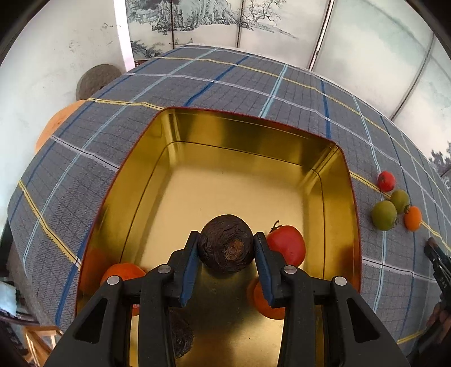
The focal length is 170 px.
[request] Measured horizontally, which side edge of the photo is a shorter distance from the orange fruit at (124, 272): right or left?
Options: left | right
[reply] left
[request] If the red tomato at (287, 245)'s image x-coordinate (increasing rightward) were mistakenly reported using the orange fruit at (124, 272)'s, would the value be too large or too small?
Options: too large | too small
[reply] too small
